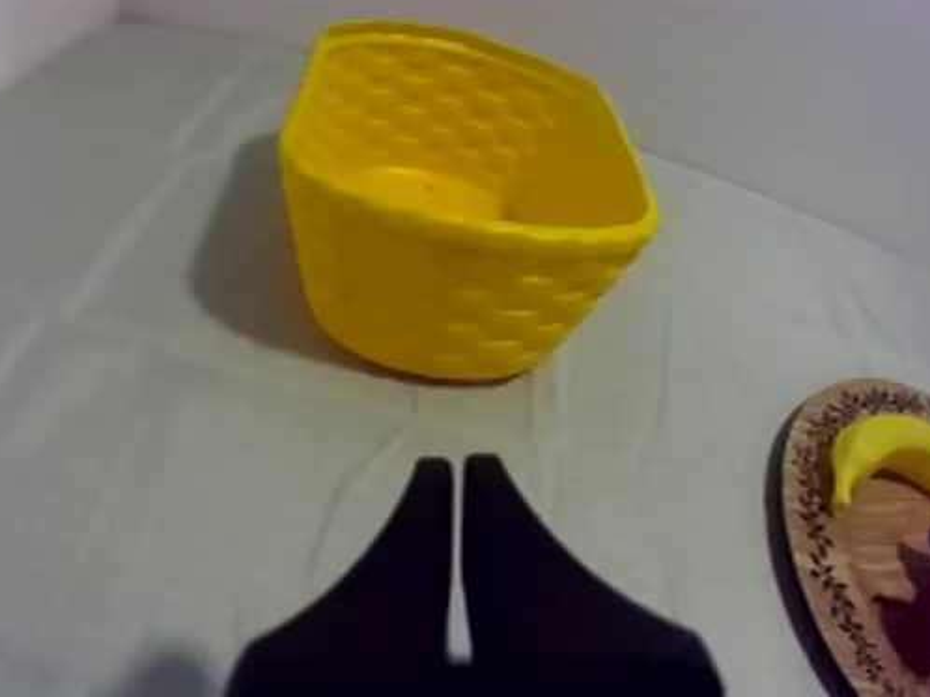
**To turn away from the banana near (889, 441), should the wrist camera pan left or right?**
Left.

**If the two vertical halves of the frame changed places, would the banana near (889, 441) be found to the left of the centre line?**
Yes.

